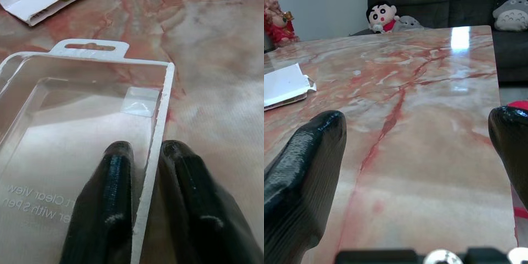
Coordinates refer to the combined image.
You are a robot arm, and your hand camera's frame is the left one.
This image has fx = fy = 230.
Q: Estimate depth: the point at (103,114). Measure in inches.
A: 5 inches.
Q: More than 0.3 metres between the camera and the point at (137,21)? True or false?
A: False.
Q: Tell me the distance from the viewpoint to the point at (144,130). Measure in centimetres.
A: 12 centimetres.
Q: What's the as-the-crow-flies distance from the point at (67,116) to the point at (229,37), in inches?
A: 5 inches.
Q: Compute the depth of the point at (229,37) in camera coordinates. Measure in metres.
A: 0.16 metres.
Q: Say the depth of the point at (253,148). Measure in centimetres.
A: 11 centimetres.
